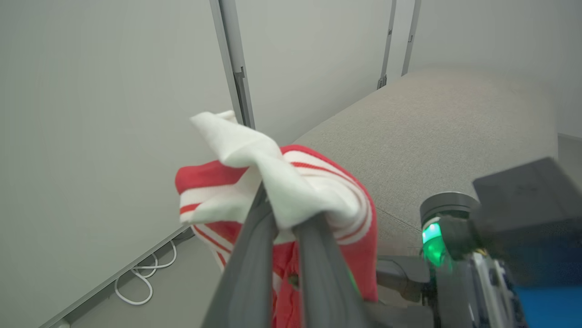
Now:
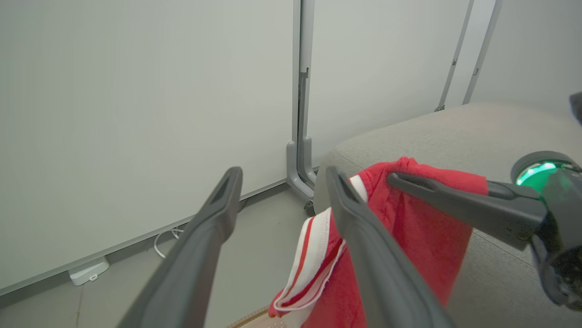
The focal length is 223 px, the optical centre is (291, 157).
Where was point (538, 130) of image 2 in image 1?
[470, 100]
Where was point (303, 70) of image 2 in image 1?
[238, 70]
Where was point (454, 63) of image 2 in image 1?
[389, 32]
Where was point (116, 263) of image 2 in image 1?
[77, 320]
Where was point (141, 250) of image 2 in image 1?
[102, 300]
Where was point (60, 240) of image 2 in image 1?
[7, 319]
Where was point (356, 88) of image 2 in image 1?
[298, 77]
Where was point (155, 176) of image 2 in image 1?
[93, 224]
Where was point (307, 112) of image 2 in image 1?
[251, 113]
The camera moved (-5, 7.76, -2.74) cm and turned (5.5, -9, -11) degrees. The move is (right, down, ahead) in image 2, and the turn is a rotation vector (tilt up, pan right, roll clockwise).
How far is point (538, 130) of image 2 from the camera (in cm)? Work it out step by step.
Same point in image 1: (470, 100)
Lens distortion: too large to triangulate
Depth by eye ~ 59.1 cm
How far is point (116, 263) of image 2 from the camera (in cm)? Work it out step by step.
Same point in image 1: (77, 320)
Lens distortion: too large to triangulate
Depth by eye ~ 65.6 cm
